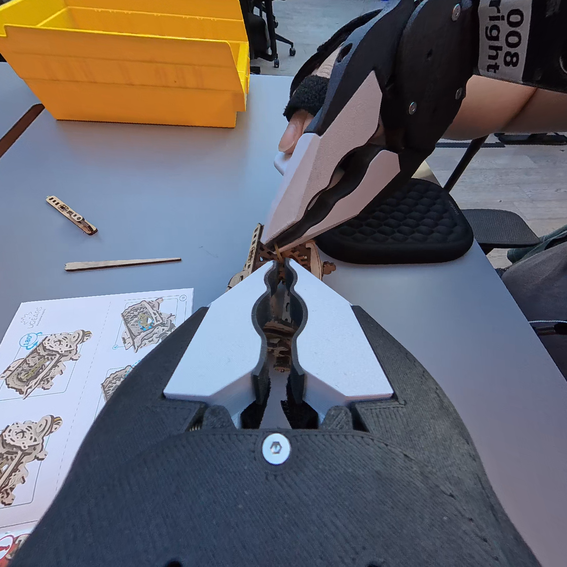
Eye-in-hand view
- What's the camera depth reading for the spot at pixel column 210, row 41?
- 277 mm
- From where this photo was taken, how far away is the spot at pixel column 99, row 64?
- 294 mm
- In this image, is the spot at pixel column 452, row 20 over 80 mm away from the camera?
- yes
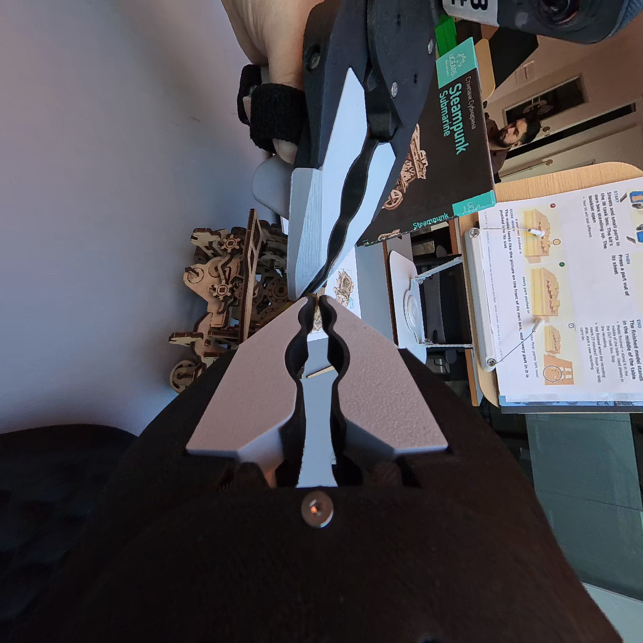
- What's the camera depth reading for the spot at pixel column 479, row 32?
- 2345 mm
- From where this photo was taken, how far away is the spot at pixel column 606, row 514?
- 2972 mm
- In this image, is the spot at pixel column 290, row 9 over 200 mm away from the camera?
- no
